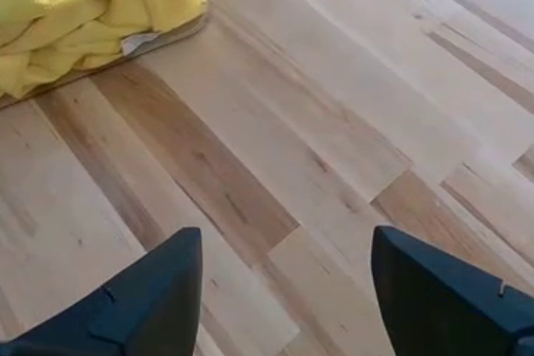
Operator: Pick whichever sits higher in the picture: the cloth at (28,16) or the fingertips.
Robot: The cloth at (28,16).
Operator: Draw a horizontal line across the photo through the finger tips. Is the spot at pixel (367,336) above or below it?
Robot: Below.
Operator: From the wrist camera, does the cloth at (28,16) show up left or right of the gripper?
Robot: Left.
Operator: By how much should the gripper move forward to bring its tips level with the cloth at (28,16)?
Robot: Approx. 8.4 inches.
